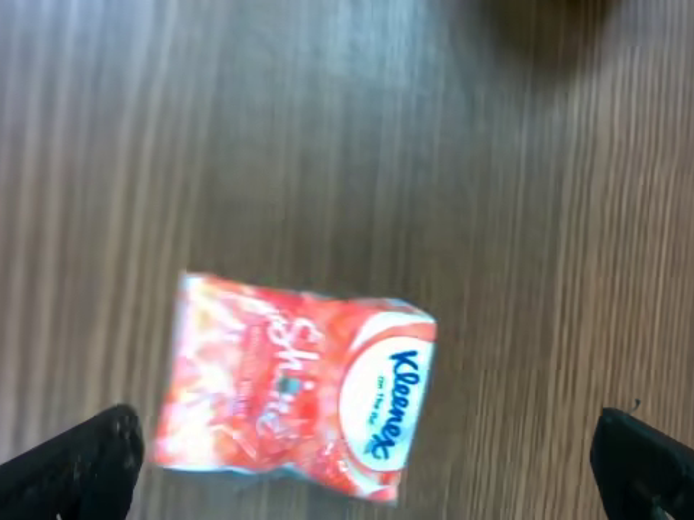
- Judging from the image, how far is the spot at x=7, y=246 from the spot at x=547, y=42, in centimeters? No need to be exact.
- ~19 cm
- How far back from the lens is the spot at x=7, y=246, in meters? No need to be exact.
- 0.15 m.
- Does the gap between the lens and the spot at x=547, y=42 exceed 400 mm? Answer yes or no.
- no
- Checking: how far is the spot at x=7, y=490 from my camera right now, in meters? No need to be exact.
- Roughly 0.06 m.
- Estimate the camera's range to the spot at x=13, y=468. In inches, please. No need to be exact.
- It's about 3 in away.
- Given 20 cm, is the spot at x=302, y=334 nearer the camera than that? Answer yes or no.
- yes
